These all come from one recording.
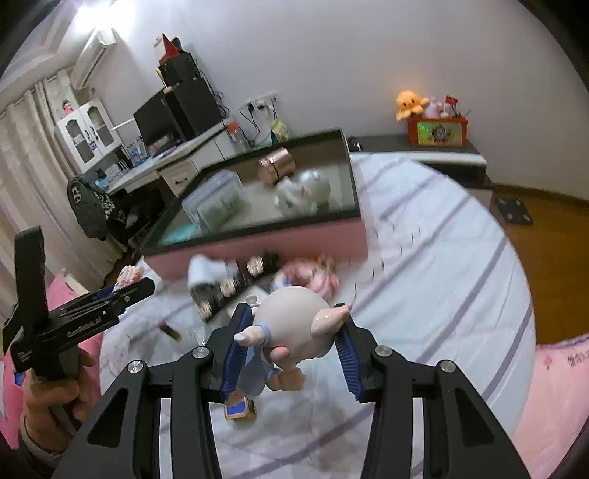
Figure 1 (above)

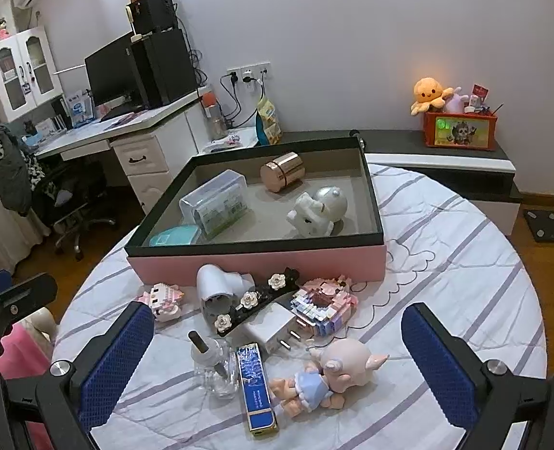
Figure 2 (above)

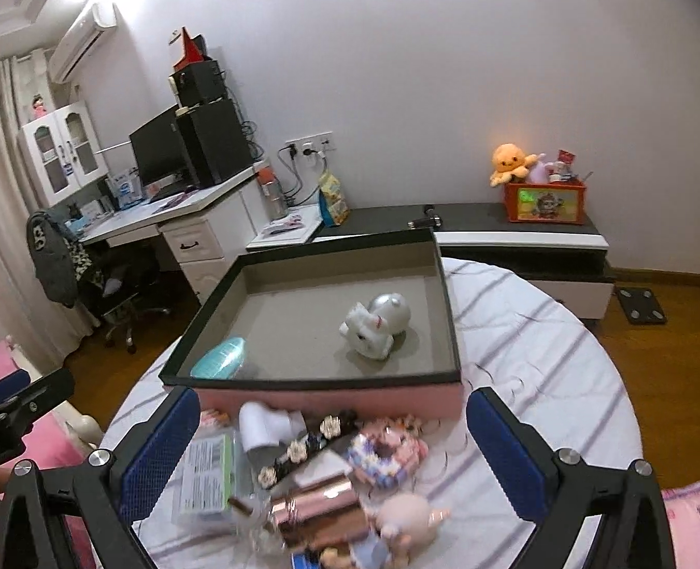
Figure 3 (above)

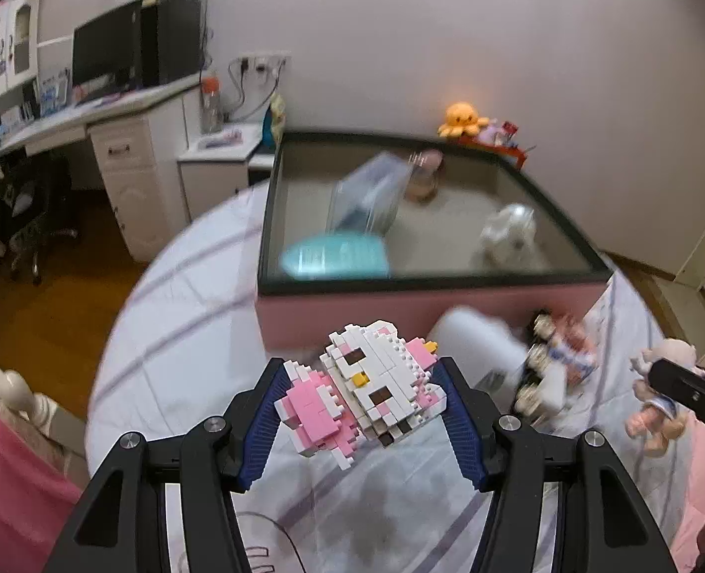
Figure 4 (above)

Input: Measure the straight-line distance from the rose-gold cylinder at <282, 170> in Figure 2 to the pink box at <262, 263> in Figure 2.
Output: I get 18.2 cm.
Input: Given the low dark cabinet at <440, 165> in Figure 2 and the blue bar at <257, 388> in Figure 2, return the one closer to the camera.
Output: The blue bar.
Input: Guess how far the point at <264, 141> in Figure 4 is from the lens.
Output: The camera is 113.6 cm from the point at <264, 141> in Figure 4.
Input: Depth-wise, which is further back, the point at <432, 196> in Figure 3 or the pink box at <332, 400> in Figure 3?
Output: The point at <432, 196> in Figure 3 sits farther back.
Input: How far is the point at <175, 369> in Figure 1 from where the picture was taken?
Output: Roughly 6.3 cm.
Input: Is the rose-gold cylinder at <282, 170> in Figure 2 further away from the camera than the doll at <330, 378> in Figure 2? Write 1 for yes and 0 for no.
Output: 1
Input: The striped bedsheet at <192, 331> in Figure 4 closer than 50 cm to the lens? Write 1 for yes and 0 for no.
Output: 1
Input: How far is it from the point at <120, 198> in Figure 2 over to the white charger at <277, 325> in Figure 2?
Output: approx 244.1 cm
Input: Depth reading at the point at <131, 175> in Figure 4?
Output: Somewhere near 85.7 cm.
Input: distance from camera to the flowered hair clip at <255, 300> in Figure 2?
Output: Close to 25.0 cm.
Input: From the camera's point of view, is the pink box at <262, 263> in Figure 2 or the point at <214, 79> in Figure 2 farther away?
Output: The point at <214, 79> in Figure 2 is farther.
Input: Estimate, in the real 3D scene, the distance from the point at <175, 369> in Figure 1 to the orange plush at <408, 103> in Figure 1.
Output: Looks like 125.4 cm.
